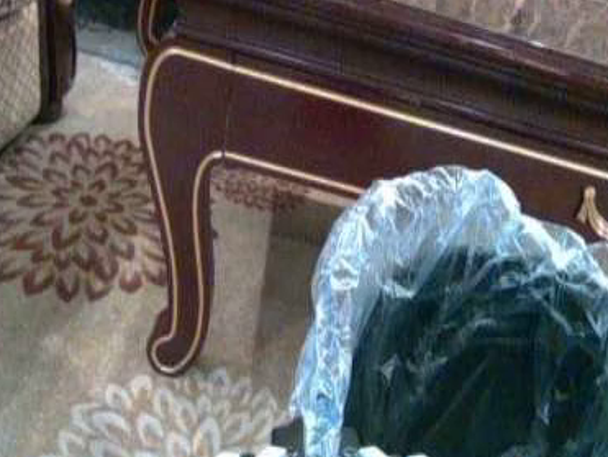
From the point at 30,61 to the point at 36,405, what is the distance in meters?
0.700

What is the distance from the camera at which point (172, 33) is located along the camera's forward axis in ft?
2.234

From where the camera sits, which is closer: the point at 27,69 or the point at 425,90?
the point at 425,90

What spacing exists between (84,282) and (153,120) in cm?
38.1

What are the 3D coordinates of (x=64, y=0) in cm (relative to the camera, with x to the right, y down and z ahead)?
(-58.9, -41.9, 130.0)

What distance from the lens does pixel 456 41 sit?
0.658 metres

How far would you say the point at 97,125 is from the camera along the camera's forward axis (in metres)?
1.442

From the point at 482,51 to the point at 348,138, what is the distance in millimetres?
183

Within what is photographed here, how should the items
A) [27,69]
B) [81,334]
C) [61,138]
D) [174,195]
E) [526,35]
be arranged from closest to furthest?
[526,35]
[174,195]
[81,334]
[27,69]
[61,138]

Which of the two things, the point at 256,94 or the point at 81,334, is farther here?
the point at 81,334

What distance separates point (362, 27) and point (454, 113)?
154 mm

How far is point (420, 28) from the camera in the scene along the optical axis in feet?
2.142

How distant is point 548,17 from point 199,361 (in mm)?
687

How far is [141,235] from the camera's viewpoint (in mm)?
1128

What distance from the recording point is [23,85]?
1.202m

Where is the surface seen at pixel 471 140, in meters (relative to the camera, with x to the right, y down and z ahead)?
(0.222, -0.088, 0.721)

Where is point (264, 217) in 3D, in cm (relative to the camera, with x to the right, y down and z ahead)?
(-9.9, -2.1, 130.5)

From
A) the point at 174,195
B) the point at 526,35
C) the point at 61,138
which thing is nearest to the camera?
the point at 526,35

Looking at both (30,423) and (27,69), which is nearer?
(30,423)

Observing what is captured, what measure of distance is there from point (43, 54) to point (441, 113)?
100.8 cm

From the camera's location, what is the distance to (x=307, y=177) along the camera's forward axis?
738 millimetres

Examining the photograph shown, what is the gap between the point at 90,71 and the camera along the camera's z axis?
167.5 centimetres

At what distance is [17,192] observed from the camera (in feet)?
3.701
